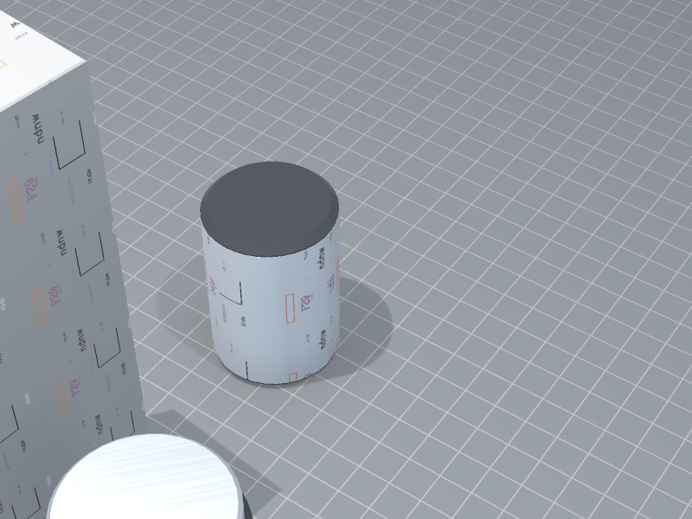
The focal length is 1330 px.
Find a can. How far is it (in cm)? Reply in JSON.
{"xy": [272, 271], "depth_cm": 68.8}
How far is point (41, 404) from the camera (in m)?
0.591
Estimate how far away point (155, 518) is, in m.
0.544
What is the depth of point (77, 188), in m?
0.541
